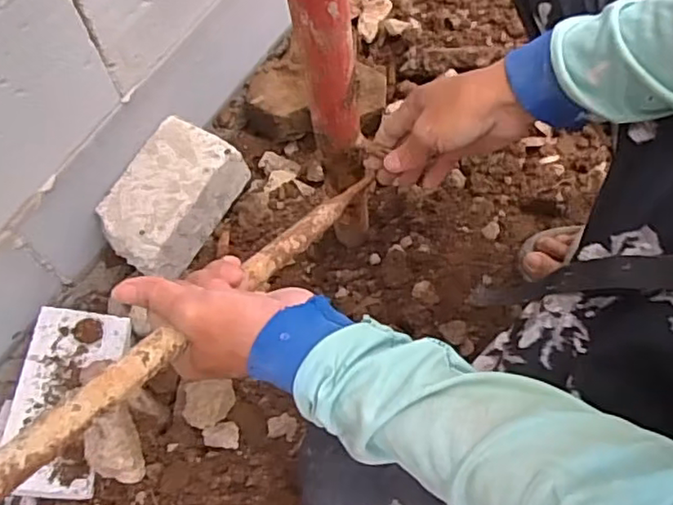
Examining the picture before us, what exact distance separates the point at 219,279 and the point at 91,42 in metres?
0.327

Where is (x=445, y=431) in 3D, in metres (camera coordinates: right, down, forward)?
(0.056, 0.091, 0.317)

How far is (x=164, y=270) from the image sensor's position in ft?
2.465

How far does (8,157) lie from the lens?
582 mm

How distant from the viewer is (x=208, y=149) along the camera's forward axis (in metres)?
0.757

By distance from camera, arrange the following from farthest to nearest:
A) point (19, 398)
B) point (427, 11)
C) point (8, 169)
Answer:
point (427, 11), point (19, 398), point (8, 169)

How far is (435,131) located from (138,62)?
1.205ft

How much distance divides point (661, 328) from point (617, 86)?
15.8cm

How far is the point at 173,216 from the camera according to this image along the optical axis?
0.733m

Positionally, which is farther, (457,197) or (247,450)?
(457,197)

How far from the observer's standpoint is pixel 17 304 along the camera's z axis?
0.715 metres

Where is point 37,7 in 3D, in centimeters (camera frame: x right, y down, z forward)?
(-24.9, -20.4, 51.5)

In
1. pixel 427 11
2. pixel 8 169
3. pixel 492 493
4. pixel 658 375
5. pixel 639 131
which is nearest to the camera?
pixel 492 493

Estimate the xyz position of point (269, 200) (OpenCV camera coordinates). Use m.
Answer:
(-0.089, -0.069, 0.823)

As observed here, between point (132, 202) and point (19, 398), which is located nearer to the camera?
point (19, 398)

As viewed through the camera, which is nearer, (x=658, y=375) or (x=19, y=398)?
(x=658, y=375)

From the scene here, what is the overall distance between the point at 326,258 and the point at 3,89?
1.316ft

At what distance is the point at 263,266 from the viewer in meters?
0.458

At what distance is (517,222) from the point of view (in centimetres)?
75.8

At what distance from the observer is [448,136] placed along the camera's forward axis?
0.481 meters

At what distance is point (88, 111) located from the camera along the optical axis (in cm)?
64.5

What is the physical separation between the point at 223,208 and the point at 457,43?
412 millimetres

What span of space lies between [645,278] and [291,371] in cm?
22.0
